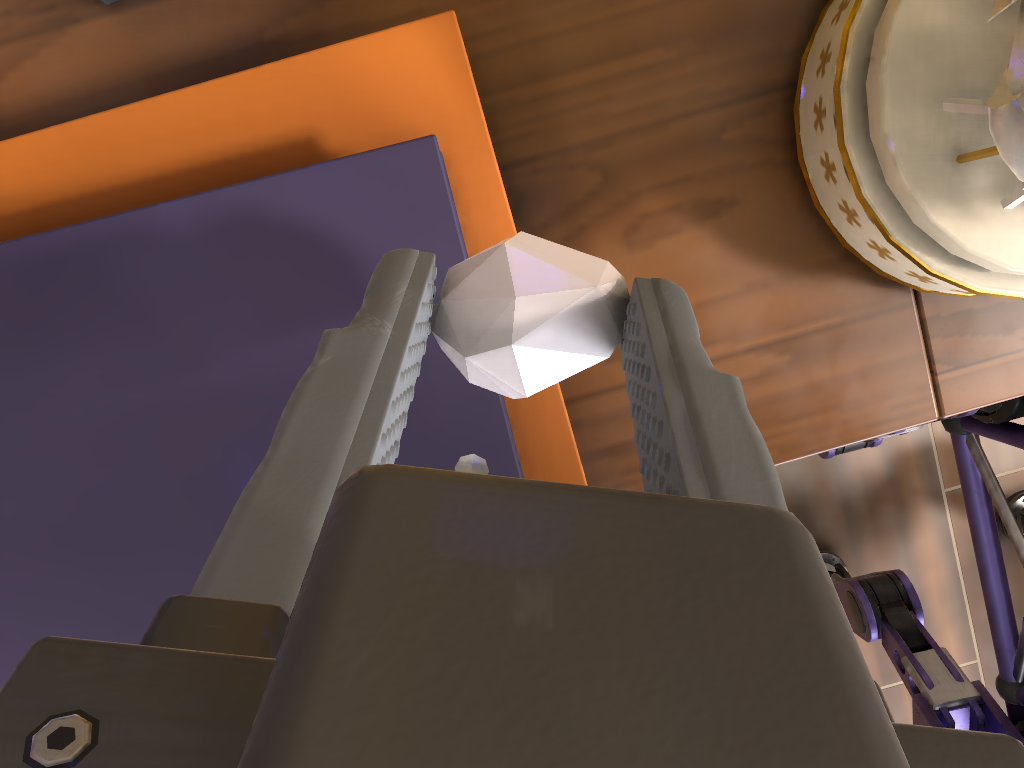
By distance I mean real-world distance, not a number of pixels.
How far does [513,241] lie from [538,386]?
30mm

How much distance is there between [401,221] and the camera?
0.22m

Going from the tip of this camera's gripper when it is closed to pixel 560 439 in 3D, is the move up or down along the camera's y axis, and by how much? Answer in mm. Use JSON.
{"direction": "down", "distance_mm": 36}

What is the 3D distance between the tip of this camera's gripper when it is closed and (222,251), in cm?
10.0

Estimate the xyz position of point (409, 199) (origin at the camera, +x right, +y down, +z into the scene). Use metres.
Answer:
(-0.028, -0.051, 0.217)

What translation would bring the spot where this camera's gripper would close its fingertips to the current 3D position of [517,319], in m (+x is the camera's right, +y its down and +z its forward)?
(-0.003, 0.005, -0.013)

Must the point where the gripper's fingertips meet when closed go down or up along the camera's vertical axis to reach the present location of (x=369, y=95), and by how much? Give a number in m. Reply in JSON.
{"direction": "up", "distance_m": 0.072}

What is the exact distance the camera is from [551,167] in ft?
0.95

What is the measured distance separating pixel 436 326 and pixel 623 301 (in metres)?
0.04

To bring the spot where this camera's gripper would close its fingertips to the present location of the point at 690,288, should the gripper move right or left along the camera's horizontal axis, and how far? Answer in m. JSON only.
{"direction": "right", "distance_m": 0.064}

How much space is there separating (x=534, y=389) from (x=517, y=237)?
1.25 inches

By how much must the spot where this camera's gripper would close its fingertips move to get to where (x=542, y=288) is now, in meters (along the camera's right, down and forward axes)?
(0.002, -0.001, -0.012)

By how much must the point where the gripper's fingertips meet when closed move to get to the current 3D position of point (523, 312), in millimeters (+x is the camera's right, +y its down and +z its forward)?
(-2, 4, -13)

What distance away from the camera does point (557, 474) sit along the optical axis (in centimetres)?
26.2

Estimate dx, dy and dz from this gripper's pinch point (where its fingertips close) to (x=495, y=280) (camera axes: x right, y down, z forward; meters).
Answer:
(-0.007, -0.003, -0.011)

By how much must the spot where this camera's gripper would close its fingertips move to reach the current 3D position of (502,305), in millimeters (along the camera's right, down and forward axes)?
(-6, 2, -13)

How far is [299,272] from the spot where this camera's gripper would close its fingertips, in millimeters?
83

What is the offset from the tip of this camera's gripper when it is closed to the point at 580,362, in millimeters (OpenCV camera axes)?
(10, 13, -3)

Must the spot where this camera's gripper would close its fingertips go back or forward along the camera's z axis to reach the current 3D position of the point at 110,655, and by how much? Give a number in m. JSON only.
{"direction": "back", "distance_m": 0.106}

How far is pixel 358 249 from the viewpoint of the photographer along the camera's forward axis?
0.718ft
